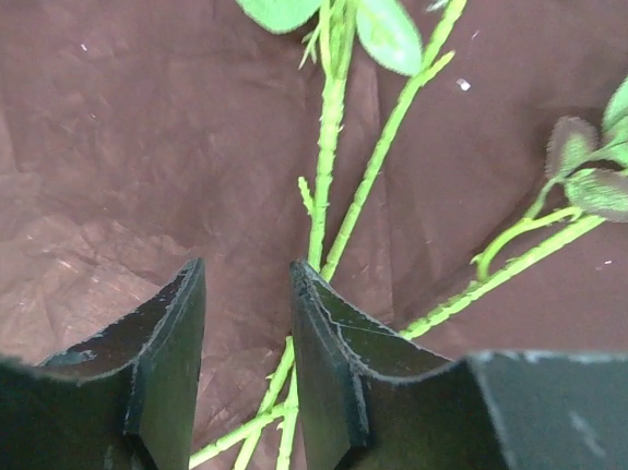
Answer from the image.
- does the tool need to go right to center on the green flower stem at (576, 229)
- yes
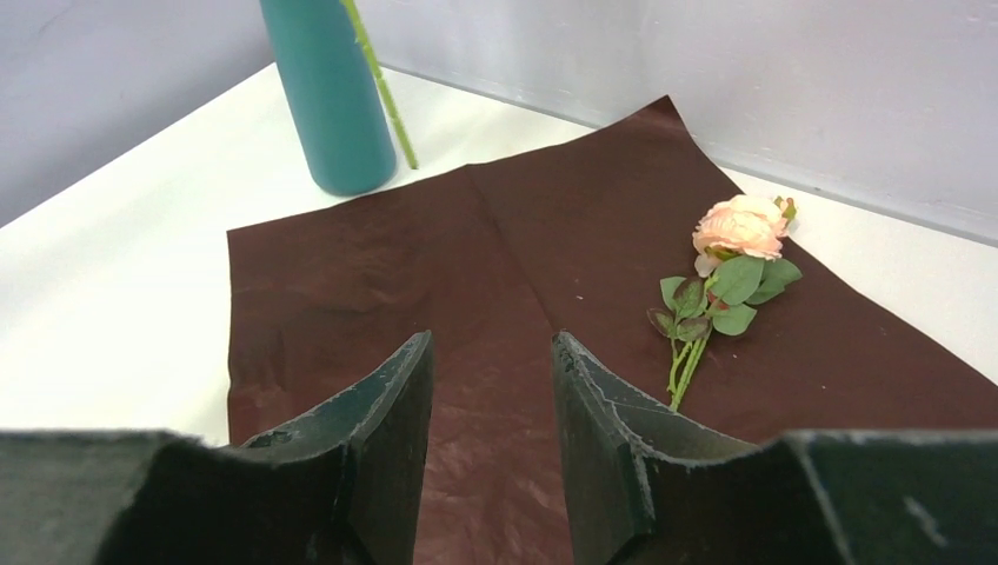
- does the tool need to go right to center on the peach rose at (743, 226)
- yes
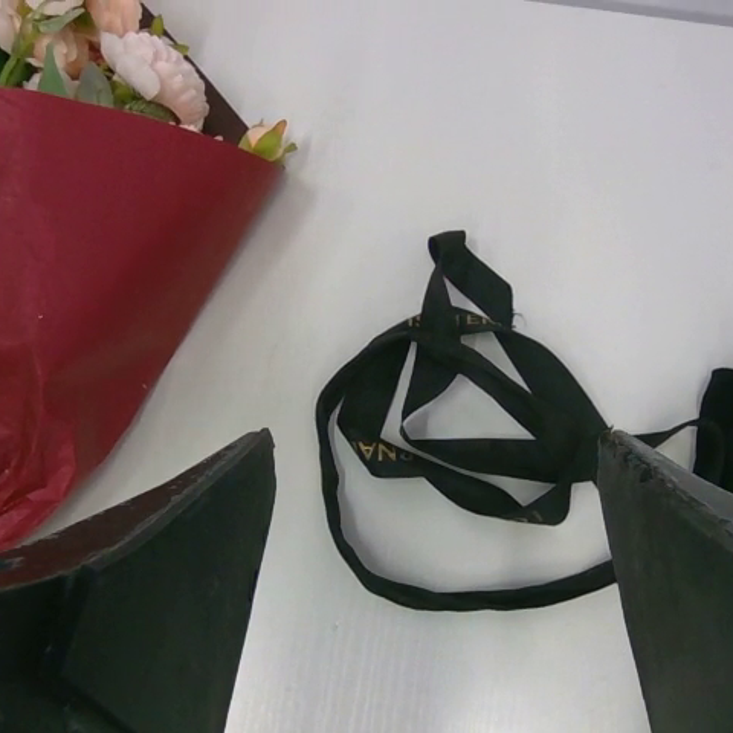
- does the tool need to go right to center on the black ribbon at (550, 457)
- yes
